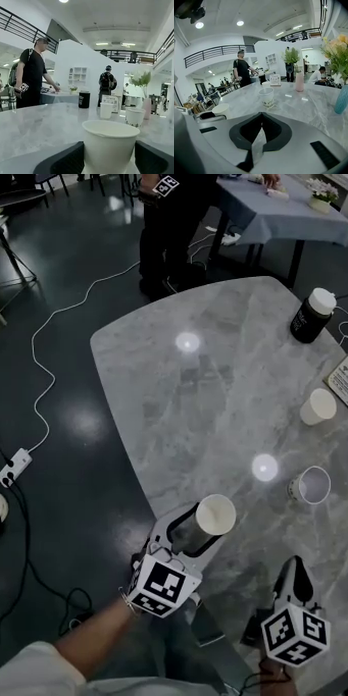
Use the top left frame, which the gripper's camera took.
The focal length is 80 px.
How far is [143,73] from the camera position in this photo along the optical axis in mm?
404

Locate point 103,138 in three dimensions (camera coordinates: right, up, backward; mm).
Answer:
(12, -42, -61)

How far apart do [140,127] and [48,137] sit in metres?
0.34

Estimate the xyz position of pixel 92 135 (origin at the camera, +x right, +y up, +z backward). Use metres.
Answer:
(0.003, -0.042, -0.067)

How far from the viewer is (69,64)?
4.39 metres

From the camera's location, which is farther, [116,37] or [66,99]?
[116,37]

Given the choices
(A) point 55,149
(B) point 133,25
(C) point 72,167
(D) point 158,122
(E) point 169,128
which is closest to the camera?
(C) point 72,167

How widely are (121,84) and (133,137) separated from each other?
380.7 cm

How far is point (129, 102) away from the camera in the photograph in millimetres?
4914

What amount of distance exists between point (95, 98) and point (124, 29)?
5042 millimetres

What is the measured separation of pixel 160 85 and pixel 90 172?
20.072ft

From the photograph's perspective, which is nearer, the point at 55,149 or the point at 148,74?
the point at 55,149

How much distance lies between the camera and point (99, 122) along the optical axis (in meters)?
0.10

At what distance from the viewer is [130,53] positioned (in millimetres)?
5089

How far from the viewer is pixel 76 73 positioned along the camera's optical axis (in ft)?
13.60

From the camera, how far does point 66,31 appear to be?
5526 millimetres

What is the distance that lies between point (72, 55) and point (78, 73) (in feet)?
3.67

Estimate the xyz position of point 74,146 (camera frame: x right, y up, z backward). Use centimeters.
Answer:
(-1.4, -5.6, -7.1)

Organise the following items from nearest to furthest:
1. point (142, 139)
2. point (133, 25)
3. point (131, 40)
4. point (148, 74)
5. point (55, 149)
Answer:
point (55, 149)
point (142, 139)
point (148, 74)
point (133, 25)
point (131, 40)

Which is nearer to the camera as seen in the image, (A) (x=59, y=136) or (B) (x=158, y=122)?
(A) (x=59, y=136)

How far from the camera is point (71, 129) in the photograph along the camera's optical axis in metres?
0.27

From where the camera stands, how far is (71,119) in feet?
1.23

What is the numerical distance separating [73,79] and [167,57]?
14.055 feet
